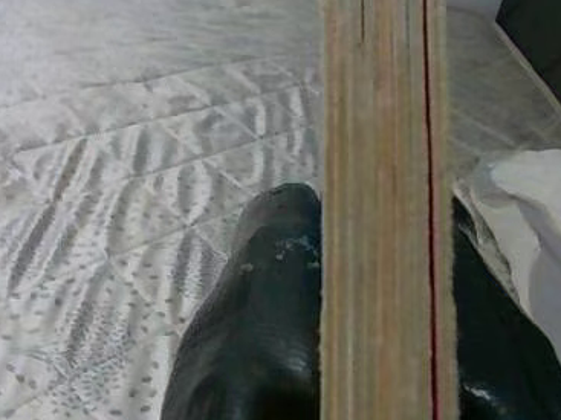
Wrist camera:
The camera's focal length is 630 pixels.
> What is the distance between the camera and the point at column 217, row 229? No need to be exact. Reply in plain English.
Somewhere near 64 cm.
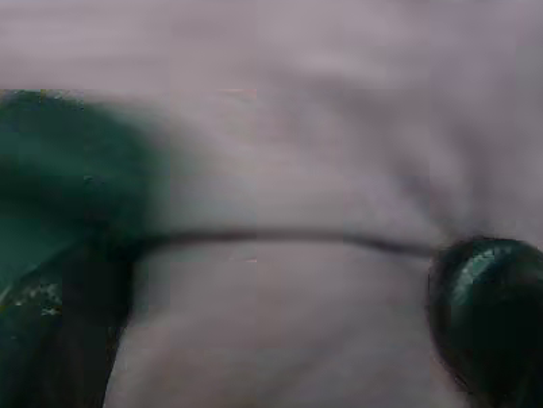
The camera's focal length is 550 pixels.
> What is the distance between the camera and the point at column 307, row 157? No need to be exact. Reply in plain English.
Somewhere near 9 cm.
